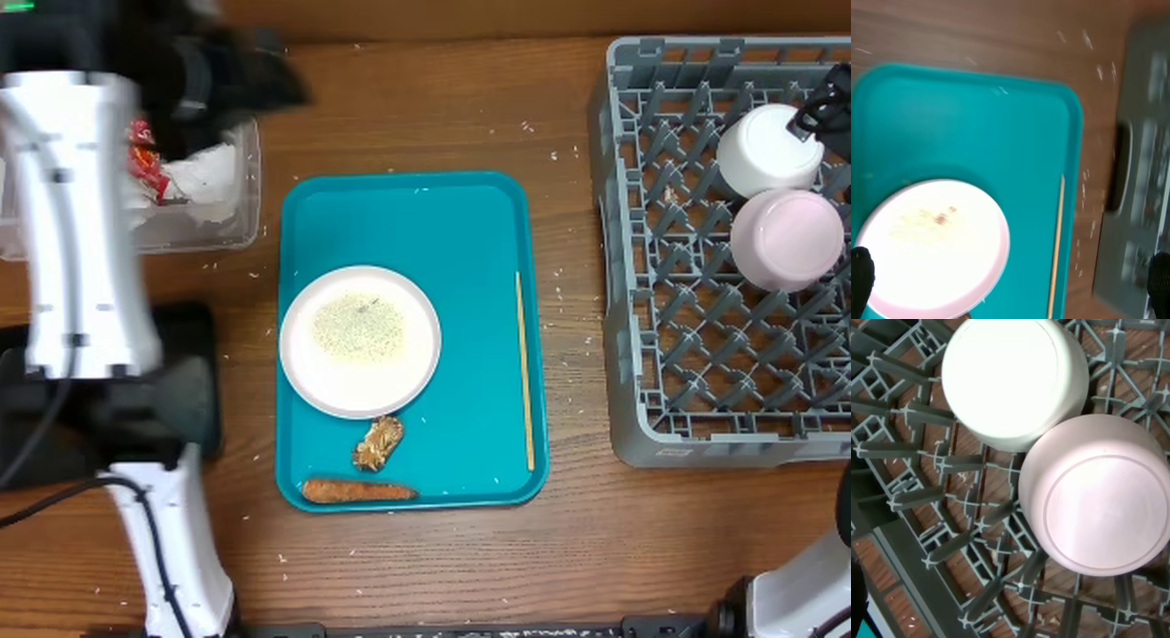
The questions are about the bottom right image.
Q1. 21 centimeters wide hole, the upturned white bowl at 1098,496 pass or not
Reply YES or NO.
A1. YES

